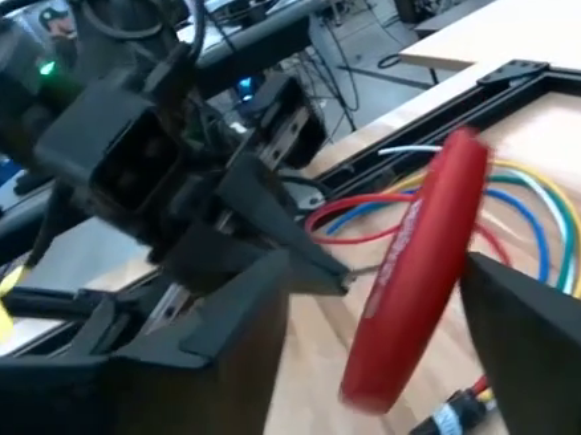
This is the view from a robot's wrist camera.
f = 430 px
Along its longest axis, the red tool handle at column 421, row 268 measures 7.2 cm.
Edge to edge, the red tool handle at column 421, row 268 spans 1.7 cm.
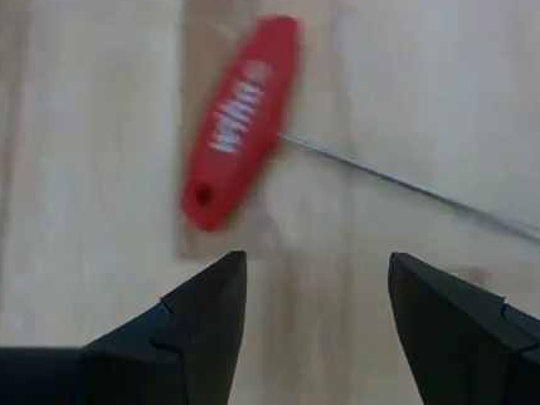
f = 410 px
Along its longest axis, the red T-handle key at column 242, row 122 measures 7.8 cm.
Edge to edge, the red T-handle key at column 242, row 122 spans 2.5 cm.
